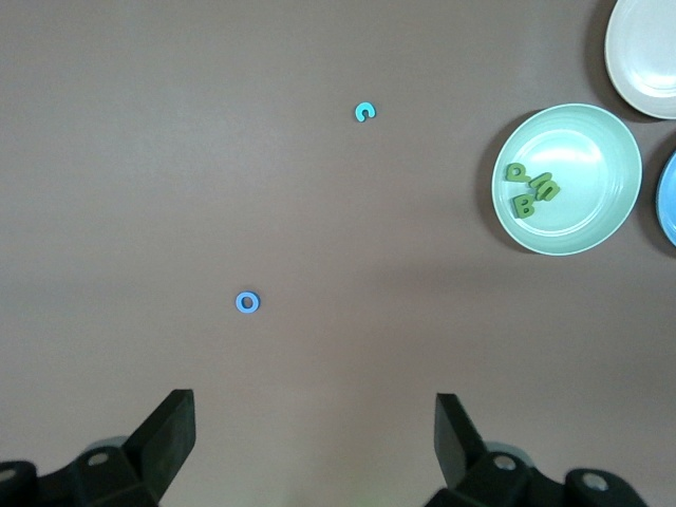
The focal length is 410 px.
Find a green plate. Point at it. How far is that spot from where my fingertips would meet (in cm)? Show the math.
Where the fingertips would meet: pixel (315, 412), depth ~ 16.4 cm
Green plate: pixel (578, 145), depth ~ 54.4 cm
Ahead = object depth - fingertip depth = 54.4 - 16.4 = 38.0 cm
Right of the fingertips ~ 32.8 cm
Down from the fingertips ~ -21.4 cm
Straight-line distance = sqrt(ahead**2 + right**2 + down**2) = sqrt(38.0**2 + 32.8**2 + (-21.4)**2) = 54.6 cm
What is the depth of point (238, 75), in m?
0.531
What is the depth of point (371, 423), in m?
0.635
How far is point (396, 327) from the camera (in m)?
0.603
